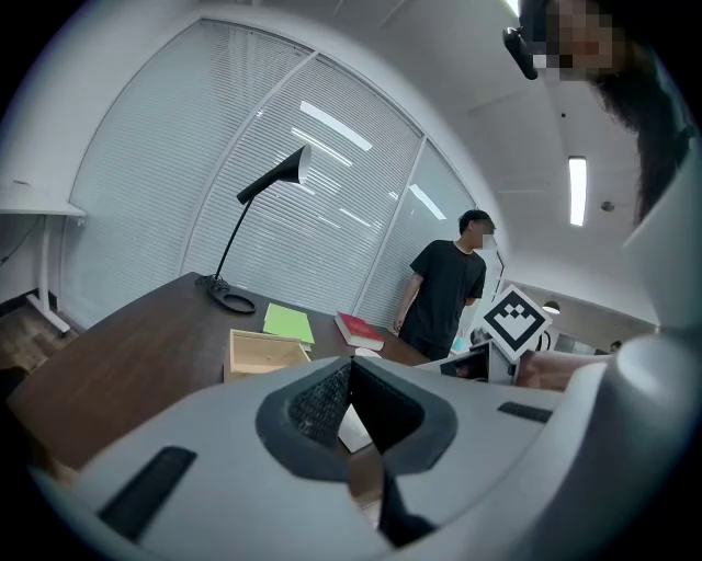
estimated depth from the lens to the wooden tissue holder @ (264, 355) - 32 cm
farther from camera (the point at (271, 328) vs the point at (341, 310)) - the point at (341, 310)
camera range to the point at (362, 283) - 112 cm
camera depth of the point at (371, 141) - 92 cm
